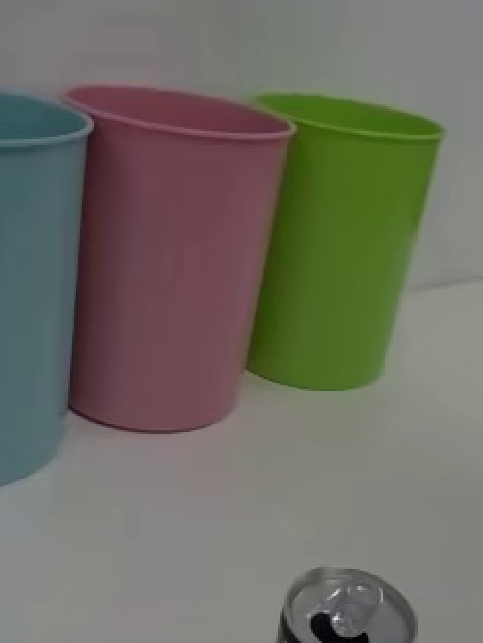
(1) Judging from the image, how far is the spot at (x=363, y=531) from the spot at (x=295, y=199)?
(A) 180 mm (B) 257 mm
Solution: B
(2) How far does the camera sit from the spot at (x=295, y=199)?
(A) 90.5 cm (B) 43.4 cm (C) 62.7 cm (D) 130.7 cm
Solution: C
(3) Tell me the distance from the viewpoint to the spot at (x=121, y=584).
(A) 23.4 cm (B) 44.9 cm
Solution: B
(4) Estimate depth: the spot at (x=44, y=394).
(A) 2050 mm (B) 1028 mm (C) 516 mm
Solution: C
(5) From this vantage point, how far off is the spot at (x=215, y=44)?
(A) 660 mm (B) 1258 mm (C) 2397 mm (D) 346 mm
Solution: A
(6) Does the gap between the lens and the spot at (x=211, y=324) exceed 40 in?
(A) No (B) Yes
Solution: A
